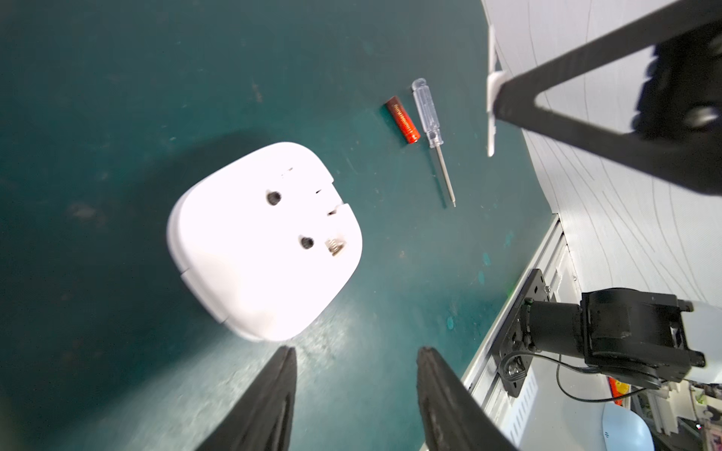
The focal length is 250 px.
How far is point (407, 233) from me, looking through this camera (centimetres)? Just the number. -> 24.8
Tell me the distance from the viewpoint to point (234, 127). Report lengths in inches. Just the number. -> 6.4
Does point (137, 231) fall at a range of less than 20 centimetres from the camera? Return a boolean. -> True
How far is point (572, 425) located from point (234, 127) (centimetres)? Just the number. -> 63.9
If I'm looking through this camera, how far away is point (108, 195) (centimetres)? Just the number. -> 12.1
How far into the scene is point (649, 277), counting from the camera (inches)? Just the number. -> 19.7
